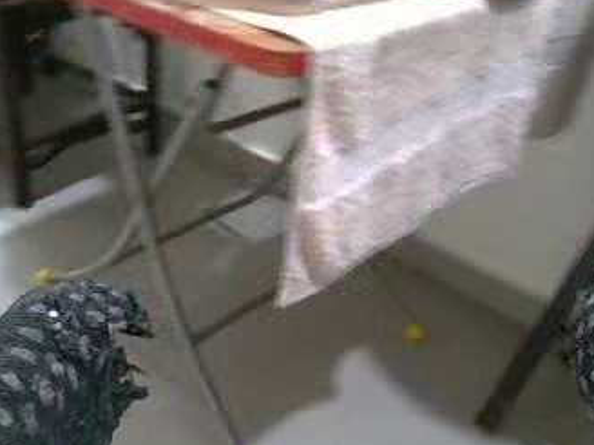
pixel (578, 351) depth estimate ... 10 cm
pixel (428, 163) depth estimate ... 71 cm
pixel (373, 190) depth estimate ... 65 cm
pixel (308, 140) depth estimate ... 55 cm
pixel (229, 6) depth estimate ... 56 cm
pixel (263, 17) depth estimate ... 55 cm
